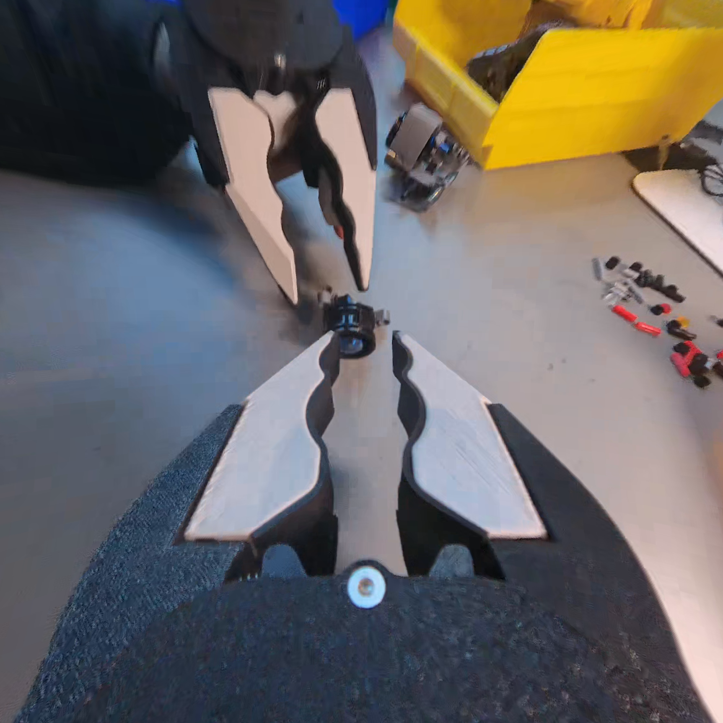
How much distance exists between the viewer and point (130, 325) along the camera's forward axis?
20.5cm

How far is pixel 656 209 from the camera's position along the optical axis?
313mm

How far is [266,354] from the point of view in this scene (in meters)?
0.20

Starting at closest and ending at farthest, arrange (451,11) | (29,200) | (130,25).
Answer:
(130,25)
(29,200)
(451,11)

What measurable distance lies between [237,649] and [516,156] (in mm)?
392

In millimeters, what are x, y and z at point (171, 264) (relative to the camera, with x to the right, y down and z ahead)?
(-126, -64, 231)

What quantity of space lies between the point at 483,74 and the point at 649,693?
46.7 centimetres

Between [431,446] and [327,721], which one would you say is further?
[431,446]

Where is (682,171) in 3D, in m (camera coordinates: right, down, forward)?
(0.336, -0.198, 0.348)

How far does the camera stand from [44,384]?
0.18 metres

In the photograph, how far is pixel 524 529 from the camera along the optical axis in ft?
0.20

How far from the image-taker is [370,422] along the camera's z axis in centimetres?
18.5

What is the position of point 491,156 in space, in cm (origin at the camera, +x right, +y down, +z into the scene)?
(11.8, -18.5, 30.7)

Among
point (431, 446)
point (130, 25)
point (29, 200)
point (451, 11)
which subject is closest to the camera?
point (431, 446)

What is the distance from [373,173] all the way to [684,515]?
249 millimetres

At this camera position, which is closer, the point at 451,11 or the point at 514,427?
the point at 514,427

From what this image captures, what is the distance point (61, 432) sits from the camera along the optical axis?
0.17 metres

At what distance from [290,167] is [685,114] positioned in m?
0.42

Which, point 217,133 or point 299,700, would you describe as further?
point 217,133

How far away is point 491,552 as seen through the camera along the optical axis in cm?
6.0

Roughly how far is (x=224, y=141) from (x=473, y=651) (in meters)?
0.20

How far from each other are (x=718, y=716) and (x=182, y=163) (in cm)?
45.5

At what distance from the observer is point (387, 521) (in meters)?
0.16
